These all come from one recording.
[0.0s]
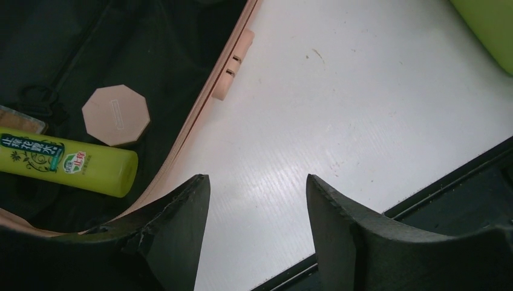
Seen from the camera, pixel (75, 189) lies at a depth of 269 millimeters.
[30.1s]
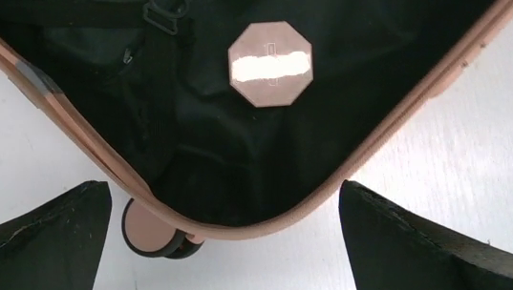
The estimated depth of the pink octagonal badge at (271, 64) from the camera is 317 millimeters.
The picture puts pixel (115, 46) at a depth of 367 millimeters.
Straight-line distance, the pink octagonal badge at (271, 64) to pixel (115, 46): 150 millimeters.
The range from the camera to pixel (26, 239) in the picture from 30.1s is 86 millimeters.
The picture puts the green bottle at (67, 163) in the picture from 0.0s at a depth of 253 millimeters.
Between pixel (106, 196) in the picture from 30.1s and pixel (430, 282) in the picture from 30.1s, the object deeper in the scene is pixel (106, 196) in the picture from 30.1s.
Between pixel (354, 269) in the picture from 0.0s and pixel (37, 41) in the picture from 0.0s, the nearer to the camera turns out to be pixel (354, 269) in the picture from 0.0s.
